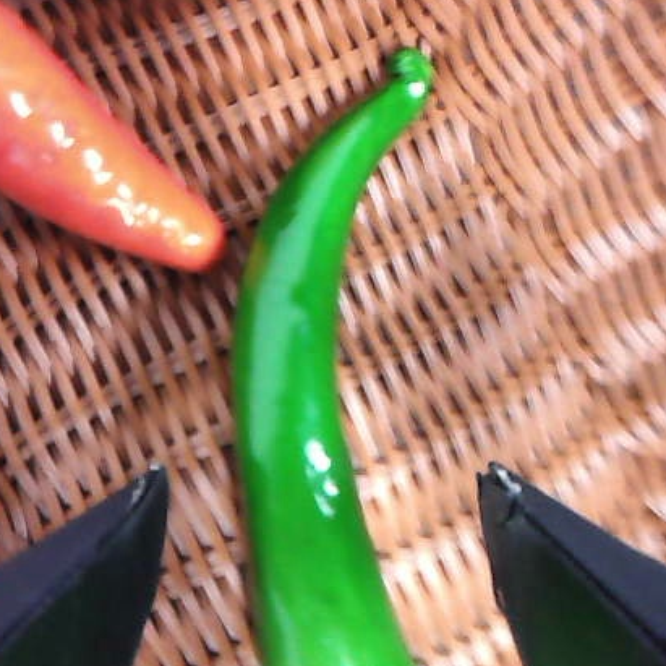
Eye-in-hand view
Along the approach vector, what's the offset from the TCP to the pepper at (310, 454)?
11 millimetres

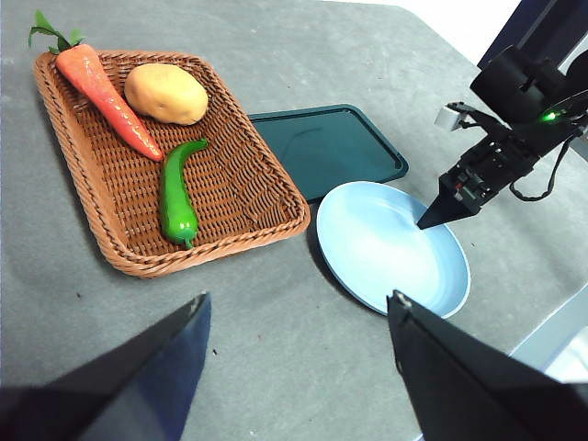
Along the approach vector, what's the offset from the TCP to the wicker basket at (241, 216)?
313 millimetres

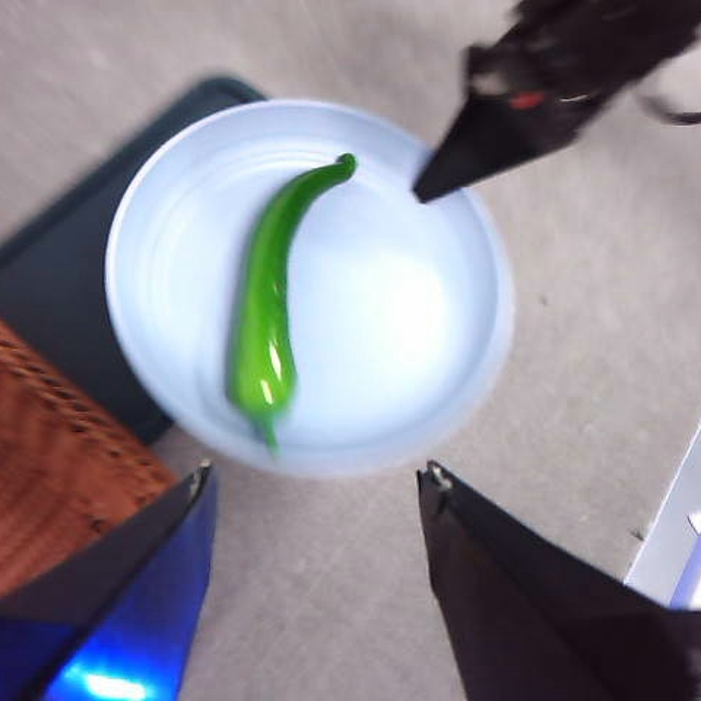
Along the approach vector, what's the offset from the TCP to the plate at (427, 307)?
226 millimetres

